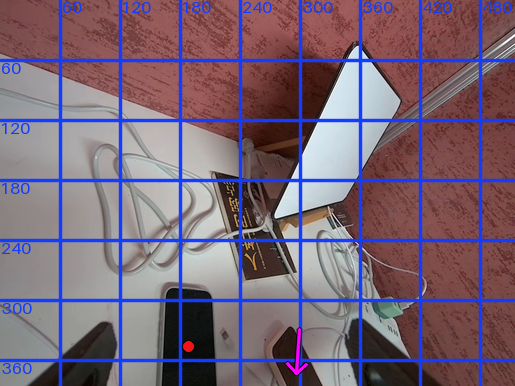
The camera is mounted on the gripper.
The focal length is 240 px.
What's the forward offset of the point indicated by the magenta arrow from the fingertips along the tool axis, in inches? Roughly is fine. Around 6 in.
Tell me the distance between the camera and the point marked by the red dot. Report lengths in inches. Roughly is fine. Around 11 in.
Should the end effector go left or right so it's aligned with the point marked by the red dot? Left.
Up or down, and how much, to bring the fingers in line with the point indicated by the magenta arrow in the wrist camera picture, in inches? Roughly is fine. Down: 12 in.
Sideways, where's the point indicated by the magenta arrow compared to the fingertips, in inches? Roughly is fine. Right: 4 in.
